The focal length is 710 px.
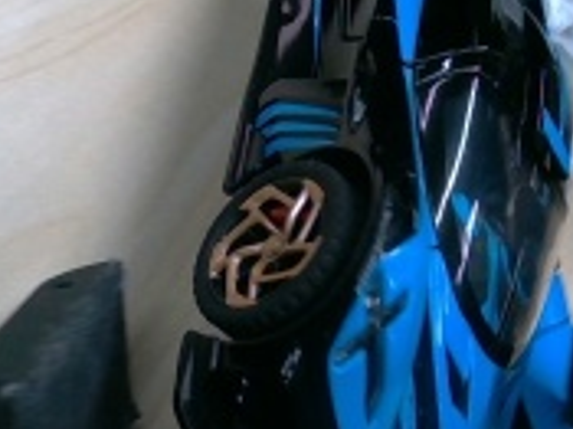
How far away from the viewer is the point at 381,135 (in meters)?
0.078

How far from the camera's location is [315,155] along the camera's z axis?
78 millimetres

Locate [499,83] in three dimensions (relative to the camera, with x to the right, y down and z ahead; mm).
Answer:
(25, -15, 86)

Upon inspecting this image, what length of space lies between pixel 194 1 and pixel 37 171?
6.0 centimetres

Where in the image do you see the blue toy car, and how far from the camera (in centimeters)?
(414, 276), 7.1 centimeters

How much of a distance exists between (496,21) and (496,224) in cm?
2.6

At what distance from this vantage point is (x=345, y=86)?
0.086 m

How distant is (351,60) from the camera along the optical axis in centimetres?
8.7

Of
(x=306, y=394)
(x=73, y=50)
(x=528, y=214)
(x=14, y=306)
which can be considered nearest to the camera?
(x=306, y=394)

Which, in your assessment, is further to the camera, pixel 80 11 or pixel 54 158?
pixel 80 11

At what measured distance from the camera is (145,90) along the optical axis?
14.1 cm

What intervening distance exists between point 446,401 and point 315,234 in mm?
22

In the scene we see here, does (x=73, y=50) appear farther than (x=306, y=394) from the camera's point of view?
Yes

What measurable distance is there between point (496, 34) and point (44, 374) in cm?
6.4

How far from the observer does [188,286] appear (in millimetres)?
120

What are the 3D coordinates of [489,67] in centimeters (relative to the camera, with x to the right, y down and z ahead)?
(2.4, -1.7, 8.5)

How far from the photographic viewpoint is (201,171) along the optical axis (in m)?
0.135

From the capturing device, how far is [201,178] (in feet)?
0.440
